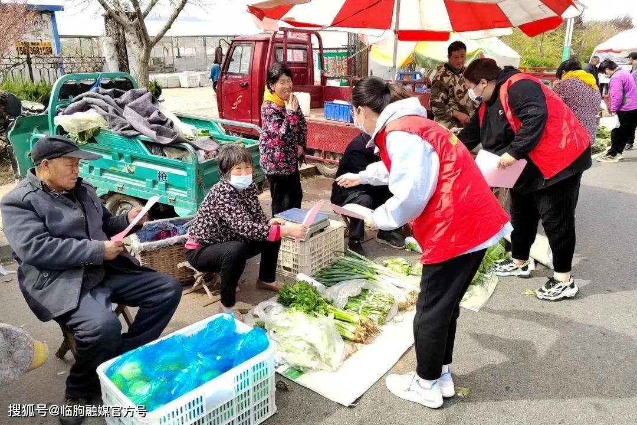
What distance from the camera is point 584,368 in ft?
9.78

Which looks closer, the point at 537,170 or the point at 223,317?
the point at 223,317

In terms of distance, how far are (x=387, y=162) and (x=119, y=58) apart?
976 cm

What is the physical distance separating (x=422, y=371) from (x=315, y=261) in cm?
162

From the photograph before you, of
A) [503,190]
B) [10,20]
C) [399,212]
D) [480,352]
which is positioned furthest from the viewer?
[10,20]

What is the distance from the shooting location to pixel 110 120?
4.75 m

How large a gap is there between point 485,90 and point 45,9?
1252 centimetres

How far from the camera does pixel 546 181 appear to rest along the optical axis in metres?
3.54

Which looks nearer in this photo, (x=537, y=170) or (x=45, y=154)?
(x=45, y=154)

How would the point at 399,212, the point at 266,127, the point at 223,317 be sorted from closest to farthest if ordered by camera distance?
the point at 399,212, the point at 223,317, the point at 266,127

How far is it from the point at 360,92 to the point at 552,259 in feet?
9.61

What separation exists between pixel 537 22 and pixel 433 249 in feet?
14.1

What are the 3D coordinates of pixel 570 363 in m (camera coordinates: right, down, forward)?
(1.61, 0.97, 3.03)

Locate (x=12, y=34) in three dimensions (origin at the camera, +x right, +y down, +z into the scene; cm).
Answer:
(-589, -343, 912)

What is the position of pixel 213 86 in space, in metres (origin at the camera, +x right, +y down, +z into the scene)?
(-2.94, -3.54, 13.31)

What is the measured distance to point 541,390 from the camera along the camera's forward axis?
109 inches

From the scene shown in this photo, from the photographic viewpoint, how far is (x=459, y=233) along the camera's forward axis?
2.22m

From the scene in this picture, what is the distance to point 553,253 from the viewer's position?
377cm

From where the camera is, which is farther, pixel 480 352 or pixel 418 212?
pixel 480 352

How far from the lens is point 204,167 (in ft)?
14.5

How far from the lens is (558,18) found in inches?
203

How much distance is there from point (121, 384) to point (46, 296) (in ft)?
2.13

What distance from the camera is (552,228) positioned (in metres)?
3.66
